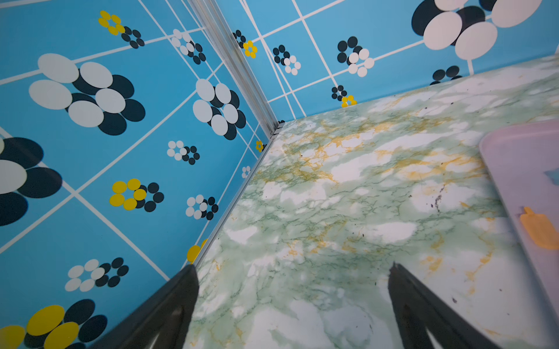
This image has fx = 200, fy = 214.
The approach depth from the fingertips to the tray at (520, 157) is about 126 mm.
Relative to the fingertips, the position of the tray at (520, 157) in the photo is higher.
